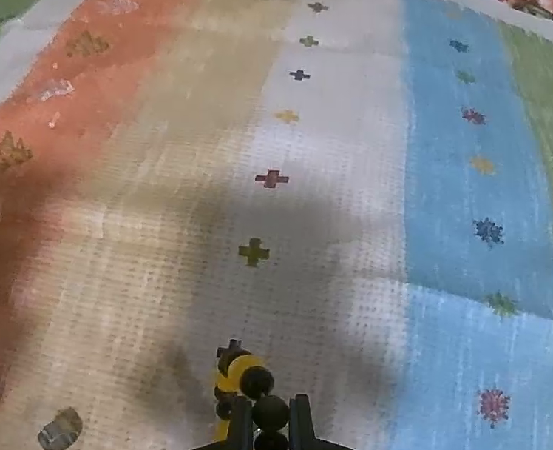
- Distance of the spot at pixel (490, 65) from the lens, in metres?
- roughly 0.395 m
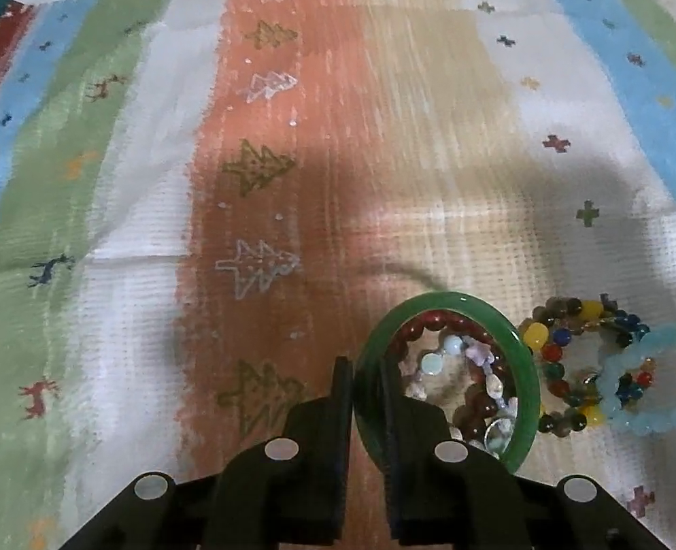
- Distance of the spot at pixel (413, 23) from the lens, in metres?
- roughly 0.291 m
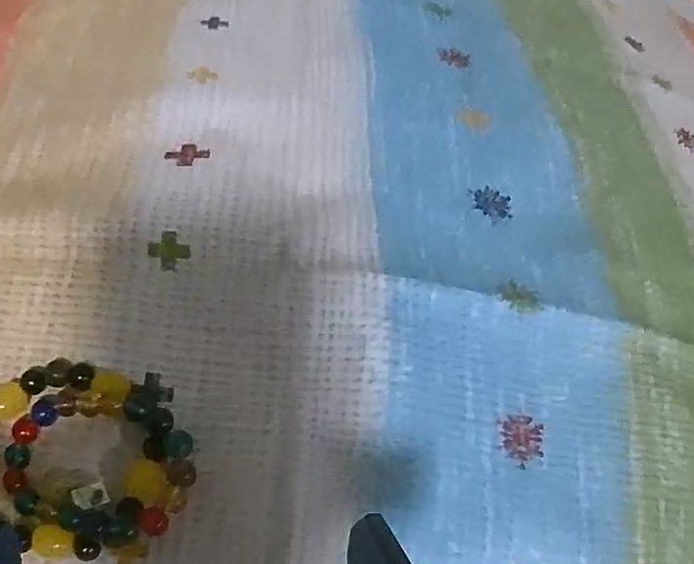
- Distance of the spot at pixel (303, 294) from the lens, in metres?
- roughly 0.229 m
